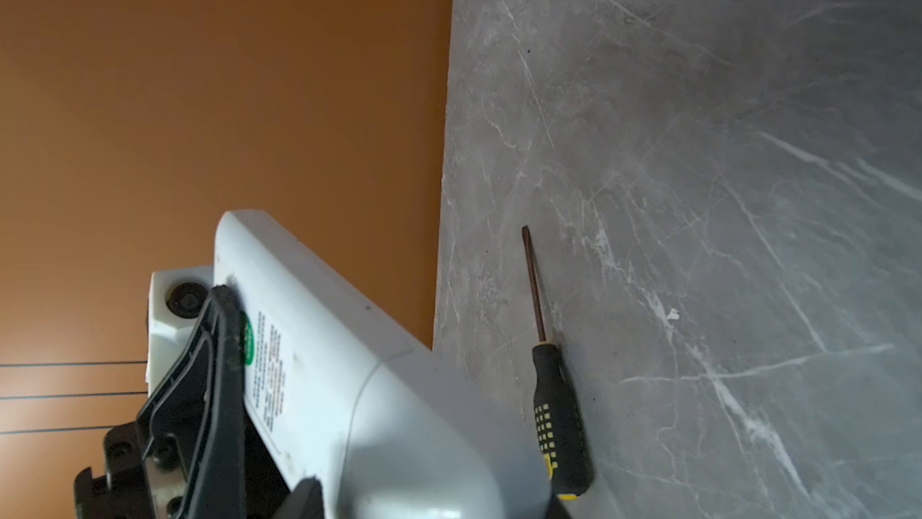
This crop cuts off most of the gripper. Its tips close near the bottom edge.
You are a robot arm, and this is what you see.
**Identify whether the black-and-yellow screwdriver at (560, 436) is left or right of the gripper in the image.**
It's right for the black-and-yellow screwdriver at (560, 436).

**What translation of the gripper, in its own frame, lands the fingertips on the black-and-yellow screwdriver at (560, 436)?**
Shift 9.4 cm right, 15.5 cm down and 15.0 cm forward.

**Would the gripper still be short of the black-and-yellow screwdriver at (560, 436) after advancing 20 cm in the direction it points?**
no

